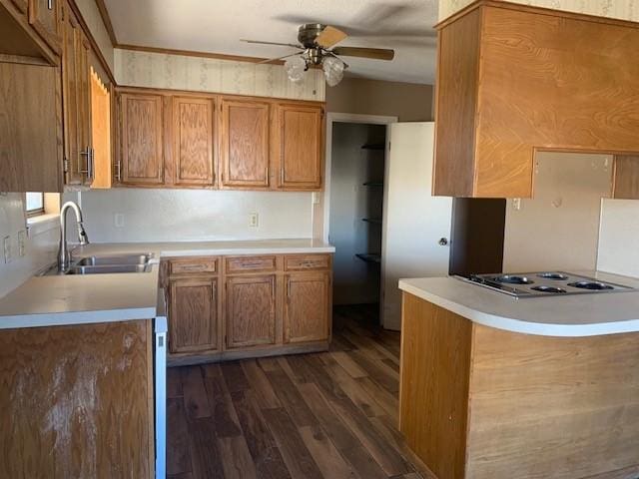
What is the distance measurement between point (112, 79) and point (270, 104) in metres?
1.19

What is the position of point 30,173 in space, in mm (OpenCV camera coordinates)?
(-1064, -245, 1747)

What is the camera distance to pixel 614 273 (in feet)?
8.95

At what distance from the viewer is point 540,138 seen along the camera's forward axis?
6.73 ft

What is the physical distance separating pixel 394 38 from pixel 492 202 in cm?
185

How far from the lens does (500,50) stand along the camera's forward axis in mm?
1951

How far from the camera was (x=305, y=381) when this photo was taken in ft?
11.0

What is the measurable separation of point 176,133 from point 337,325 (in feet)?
7.85

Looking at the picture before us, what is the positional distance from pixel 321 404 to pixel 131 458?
55.1 inches

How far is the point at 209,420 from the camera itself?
2.77 meters

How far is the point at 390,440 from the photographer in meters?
2.57

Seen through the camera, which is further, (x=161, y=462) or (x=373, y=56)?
(x=373, y=56)

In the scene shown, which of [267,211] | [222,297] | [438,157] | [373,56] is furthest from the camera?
[267,211]

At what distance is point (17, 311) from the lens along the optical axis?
1688 millimetres

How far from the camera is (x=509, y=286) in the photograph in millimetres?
2217

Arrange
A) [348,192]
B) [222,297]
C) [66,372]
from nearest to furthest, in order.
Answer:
1. [66,372]
2. [222,297]
3. [348,192]

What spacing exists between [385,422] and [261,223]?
2.14 m

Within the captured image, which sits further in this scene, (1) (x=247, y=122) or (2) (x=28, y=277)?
(1) (x=247, y=122)

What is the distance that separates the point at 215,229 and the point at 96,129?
48.7 inches

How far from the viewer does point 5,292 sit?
196 cm

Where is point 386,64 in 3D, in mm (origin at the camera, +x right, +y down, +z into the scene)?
(568, -1477, 4000)

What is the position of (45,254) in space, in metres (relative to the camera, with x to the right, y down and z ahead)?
(-1.52, 0.09, 2.63)

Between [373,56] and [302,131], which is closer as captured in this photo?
[373,56]
